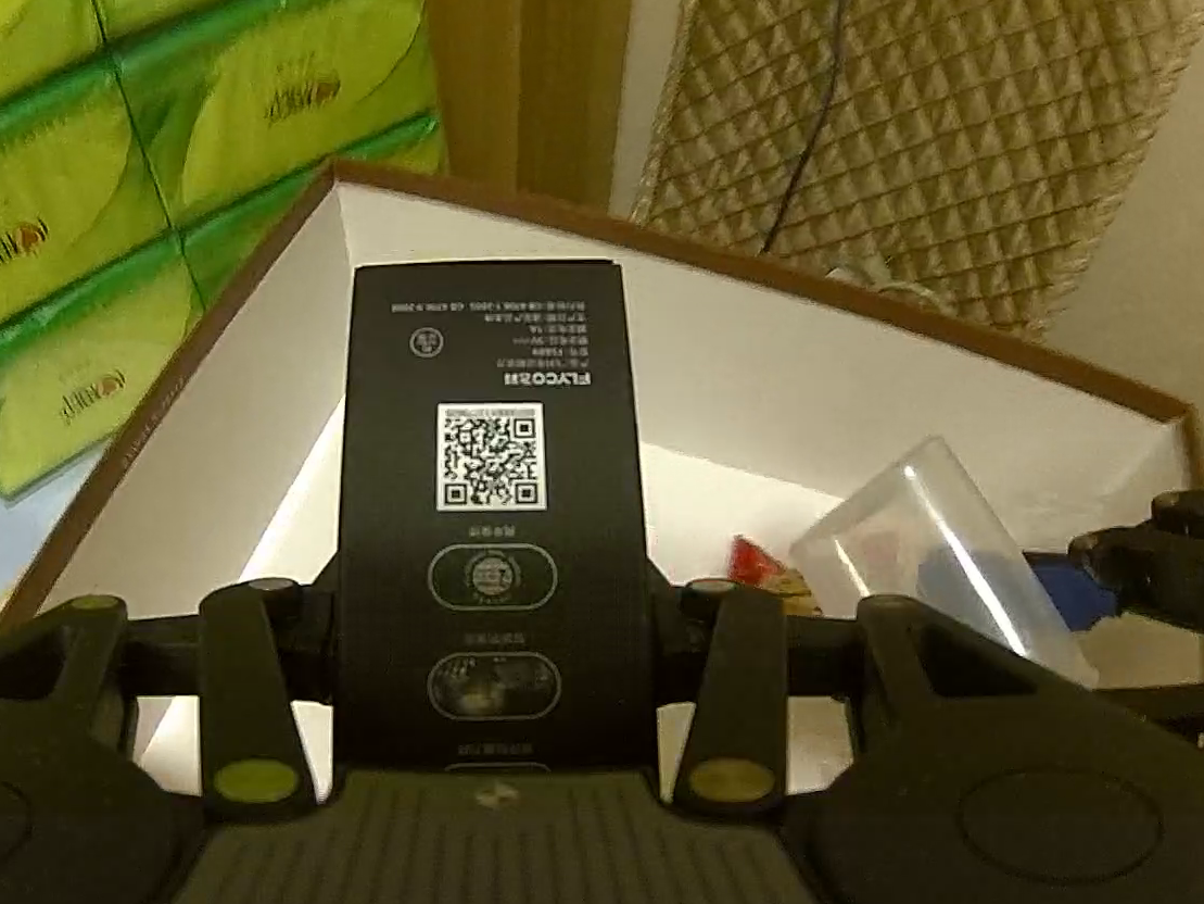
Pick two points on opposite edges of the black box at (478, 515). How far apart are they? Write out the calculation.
Physical size ≈ 4.2 cm
Edge pixels: (340, 515), (643, 515)
Size in pixels = 643 - 340 = 303 px
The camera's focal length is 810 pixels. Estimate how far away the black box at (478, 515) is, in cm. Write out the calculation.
Depth = focal length × physical size / size in pixels = 810 × 4.2 / 303 = 11.2 cm
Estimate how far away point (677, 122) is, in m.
0.735
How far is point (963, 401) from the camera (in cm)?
26.3
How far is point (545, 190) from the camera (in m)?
0.820
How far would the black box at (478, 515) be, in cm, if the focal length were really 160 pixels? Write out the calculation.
Depth = focal length × physical size / size in pixels = 160 × 4.2 / 303 = 2.2 cm
